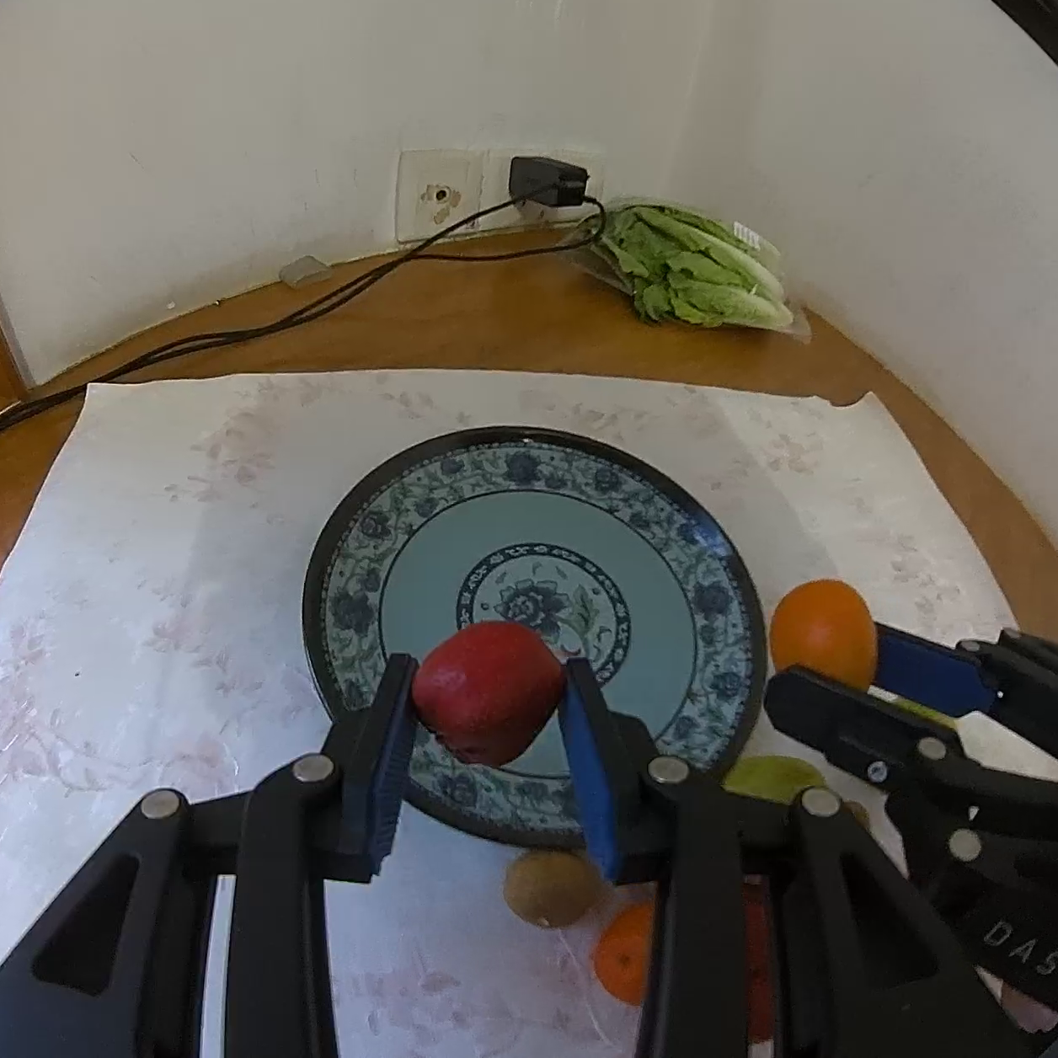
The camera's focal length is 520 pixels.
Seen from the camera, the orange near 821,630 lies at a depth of 0.110 metres.
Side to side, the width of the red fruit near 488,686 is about 0.030 metres.
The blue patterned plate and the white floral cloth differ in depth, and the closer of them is the white floral cloth.
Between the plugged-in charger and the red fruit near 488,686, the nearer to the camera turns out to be the red fruit.
